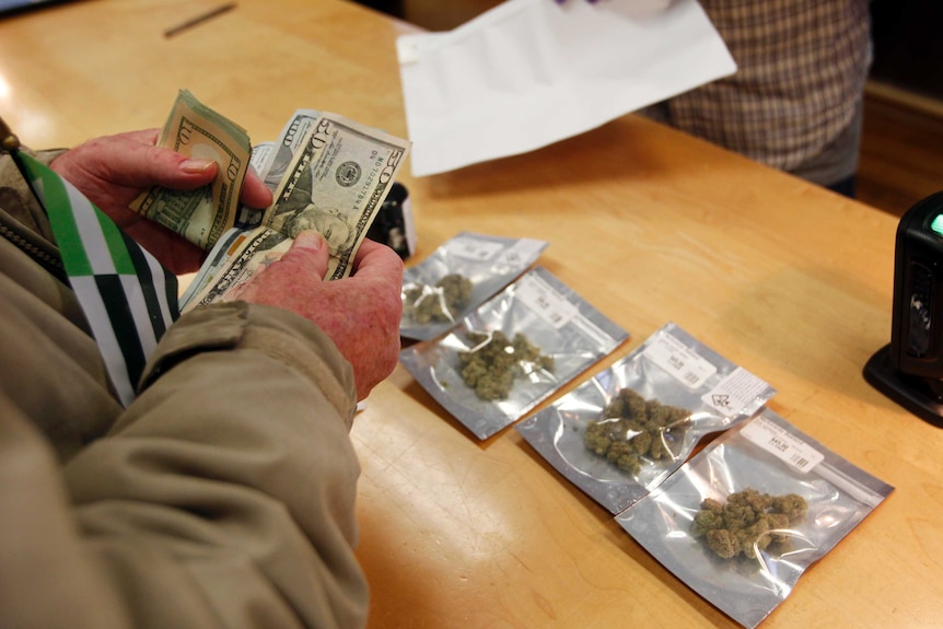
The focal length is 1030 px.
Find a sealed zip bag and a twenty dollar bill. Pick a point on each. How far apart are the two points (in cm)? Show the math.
Sealed zip bag: pixel (643, 417), depth ≈ 68.7 cm
Twenty dollar bill: pixel (208, 199), depth ≈ 69.7 cm
Gap in the image plane ≈ 32.9 cm
Depth gap = 69.7 - 68.7 = 1.0 cm
Straight-line distance = sqrt(gap in the image plane^2 + depth gap^2) = sqrt(32.9^2 + 1.0^2) = 32.9 cm
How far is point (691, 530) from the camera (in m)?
0.630
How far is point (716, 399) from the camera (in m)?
0.698
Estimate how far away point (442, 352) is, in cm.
75.7
